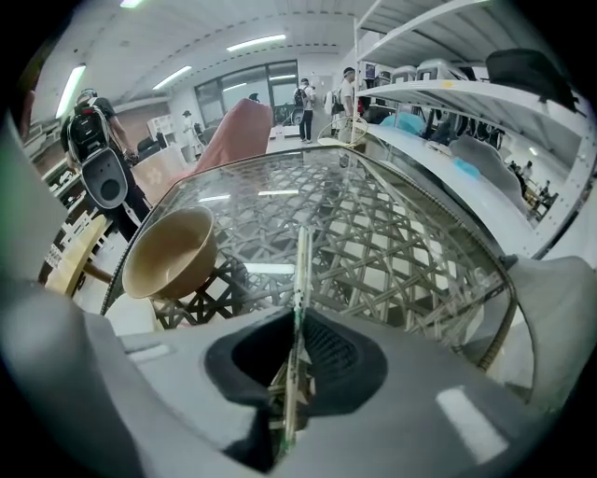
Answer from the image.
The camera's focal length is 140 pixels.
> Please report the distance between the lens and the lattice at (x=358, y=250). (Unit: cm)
Estimated at 15.2 cm.
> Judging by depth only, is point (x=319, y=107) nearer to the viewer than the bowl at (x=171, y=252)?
No.
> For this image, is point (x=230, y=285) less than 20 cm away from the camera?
Yes.
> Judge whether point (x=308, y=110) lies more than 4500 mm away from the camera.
No.
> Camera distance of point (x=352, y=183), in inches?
10.8 in.
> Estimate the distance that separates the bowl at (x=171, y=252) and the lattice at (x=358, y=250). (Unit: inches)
Around 9.1 in.
